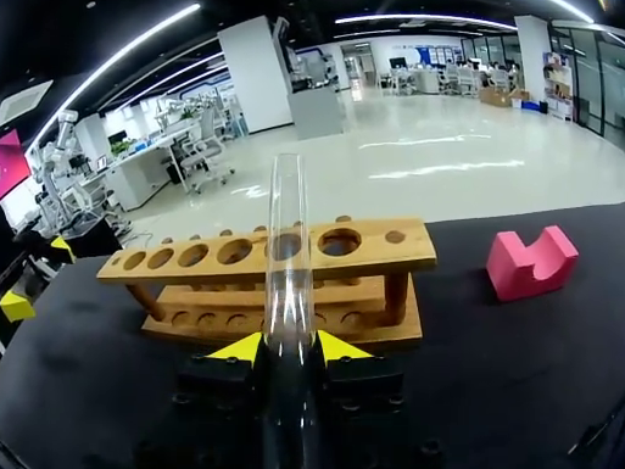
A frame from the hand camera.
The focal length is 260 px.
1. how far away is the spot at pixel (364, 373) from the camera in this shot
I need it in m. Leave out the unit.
0.07
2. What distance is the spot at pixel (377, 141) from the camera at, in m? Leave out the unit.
3.03
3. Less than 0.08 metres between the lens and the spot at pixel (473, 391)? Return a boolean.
False
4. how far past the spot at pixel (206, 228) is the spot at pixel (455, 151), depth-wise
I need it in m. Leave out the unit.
0.37
